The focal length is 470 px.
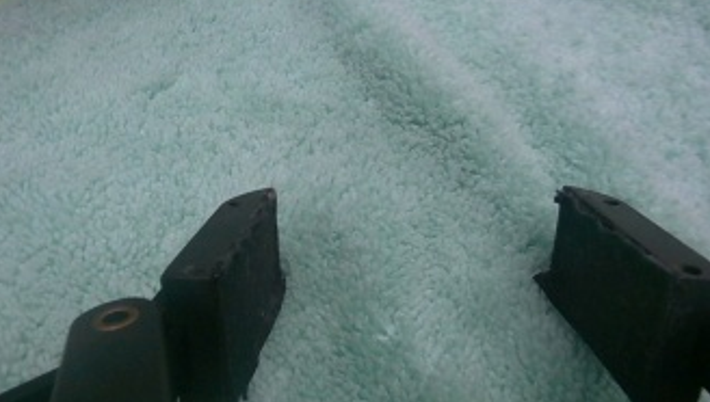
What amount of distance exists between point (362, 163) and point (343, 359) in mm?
42

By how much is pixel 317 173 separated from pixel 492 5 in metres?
0.08

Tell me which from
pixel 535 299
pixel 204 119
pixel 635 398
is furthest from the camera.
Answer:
pixel 204 119

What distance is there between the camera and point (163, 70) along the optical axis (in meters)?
0.13

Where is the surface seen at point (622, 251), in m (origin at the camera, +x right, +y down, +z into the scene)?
(0.041, 0.008, 0.070)

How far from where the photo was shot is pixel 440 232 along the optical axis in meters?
0.10

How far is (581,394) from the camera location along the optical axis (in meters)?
0.08

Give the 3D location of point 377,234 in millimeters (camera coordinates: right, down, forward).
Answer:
(5, 7, 96)

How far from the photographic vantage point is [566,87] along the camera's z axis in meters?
0.11

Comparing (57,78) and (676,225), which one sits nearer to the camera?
(676,225)

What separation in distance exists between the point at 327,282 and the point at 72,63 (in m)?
0.10

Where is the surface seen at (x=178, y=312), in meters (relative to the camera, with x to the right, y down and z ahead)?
(-0.024, 0.015, 0.065)

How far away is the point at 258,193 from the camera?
0.298 ft

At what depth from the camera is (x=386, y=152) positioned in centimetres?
10.6

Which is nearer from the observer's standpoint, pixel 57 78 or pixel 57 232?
pixel 57 232

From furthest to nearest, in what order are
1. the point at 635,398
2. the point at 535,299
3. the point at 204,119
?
the point at 204,119 > the point at 535,299 > the point at 635,398

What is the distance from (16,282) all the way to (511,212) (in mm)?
100

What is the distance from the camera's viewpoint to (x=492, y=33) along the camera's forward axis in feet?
0.42

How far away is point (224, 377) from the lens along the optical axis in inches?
2.63

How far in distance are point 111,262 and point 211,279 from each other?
0.144ft

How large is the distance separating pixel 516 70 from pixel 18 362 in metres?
0.12

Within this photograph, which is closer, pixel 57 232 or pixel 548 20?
pixel 57 232

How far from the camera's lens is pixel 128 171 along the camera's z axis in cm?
10.8
